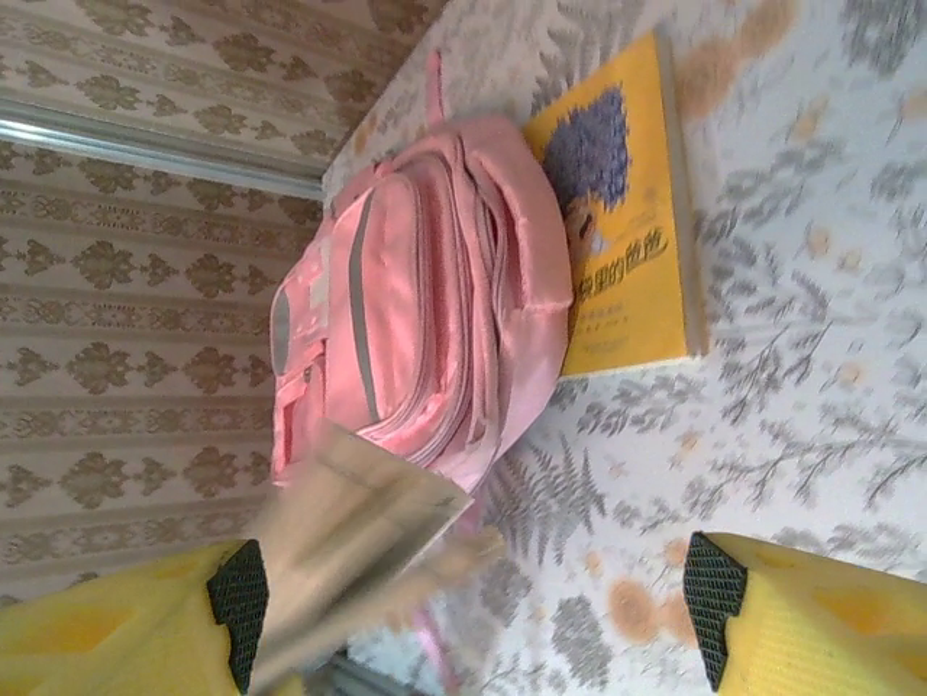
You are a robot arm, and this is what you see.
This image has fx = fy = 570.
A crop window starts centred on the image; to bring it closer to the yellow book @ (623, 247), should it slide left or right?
Right
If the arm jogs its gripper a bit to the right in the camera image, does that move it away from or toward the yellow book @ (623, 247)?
Toward
